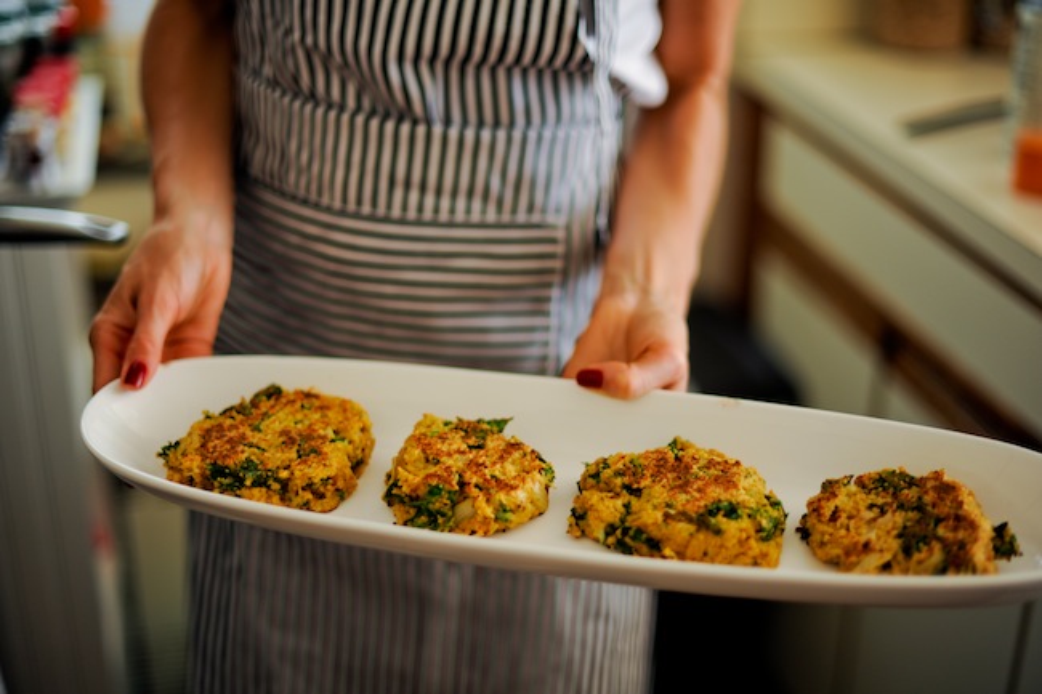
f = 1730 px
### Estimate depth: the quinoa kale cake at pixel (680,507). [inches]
30.4 inches

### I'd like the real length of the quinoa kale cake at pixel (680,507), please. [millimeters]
93 millimeters

